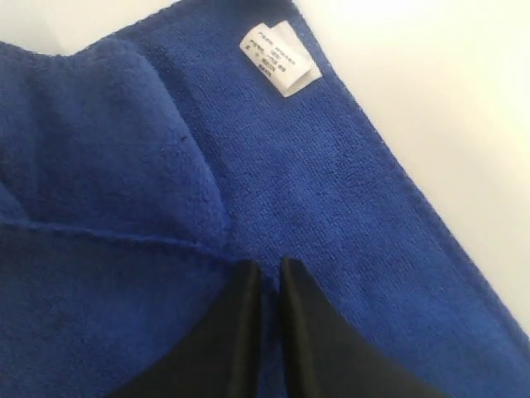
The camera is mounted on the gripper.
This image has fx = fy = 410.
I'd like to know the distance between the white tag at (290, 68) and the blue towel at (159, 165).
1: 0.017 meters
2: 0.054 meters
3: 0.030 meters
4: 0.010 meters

2

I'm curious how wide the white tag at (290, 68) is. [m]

0.018 meters

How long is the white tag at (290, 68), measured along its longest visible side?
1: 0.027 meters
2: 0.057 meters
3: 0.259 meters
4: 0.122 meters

1

